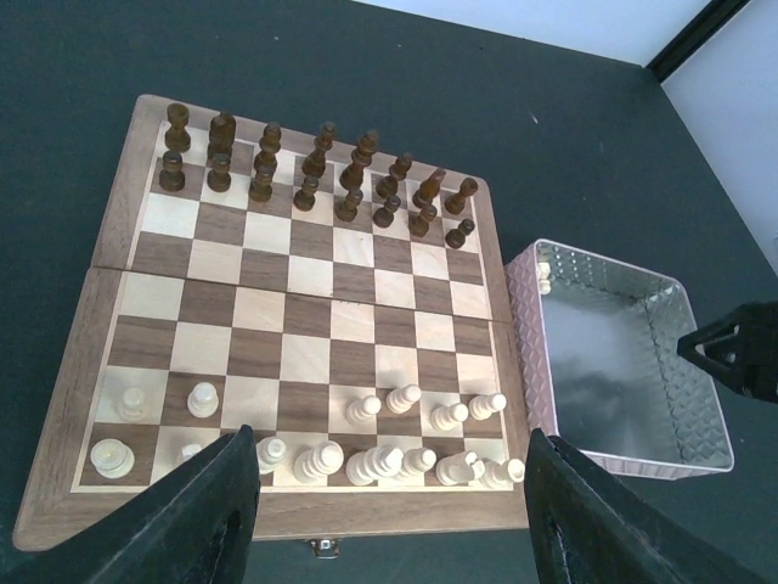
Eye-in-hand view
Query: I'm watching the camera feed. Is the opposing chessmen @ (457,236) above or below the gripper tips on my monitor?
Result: above
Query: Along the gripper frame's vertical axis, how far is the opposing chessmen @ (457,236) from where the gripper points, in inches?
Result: 1.9in down
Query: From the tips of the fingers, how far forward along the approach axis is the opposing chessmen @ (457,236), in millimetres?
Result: approx. 286mm
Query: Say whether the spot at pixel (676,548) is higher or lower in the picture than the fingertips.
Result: lower
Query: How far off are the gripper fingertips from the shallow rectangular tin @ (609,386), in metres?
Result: approx. 0.370m
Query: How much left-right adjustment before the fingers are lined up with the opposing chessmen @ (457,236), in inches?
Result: 1.9in right
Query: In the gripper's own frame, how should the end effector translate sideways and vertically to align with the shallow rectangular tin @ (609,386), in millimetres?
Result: 185mm right, 177mm down
